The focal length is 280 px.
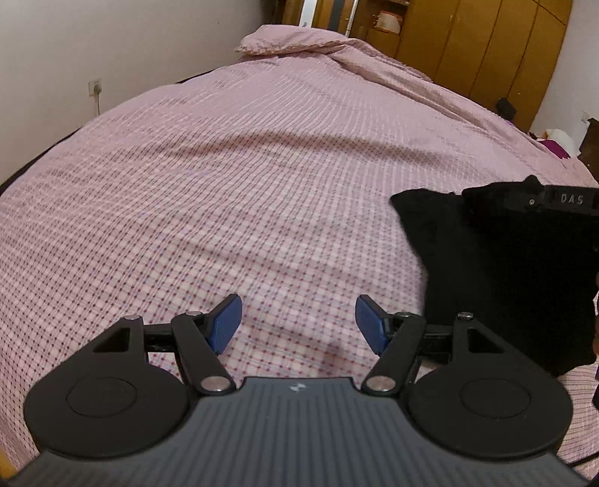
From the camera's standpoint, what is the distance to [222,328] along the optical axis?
0.358 ft

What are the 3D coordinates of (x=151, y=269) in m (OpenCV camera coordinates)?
(-0.112, 0.024, 0.189)

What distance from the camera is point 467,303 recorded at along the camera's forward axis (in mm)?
218

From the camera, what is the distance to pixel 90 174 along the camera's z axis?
0.245 m

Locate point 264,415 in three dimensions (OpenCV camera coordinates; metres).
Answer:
(-0.007, 0.038, 0.051)

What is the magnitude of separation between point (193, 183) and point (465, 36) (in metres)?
2.869

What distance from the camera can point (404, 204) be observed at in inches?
12.12

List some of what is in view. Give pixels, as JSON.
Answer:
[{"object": "black bar", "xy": [568, 200]}]

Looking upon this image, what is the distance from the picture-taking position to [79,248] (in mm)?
181

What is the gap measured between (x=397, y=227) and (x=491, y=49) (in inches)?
111.76

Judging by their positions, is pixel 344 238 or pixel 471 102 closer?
pixel 344 238

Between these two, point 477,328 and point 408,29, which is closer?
point 477,328

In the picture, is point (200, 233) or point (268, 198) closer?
point (200, 233)

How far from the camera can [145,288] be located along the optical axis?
0.588ft

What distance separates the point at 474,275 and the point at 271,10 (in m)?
3.523

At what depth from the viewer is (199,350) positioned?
0.245 ft

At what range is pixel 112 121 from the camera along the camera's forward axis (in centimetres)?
34.8

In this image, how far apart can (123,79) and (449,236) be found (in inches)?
74.25
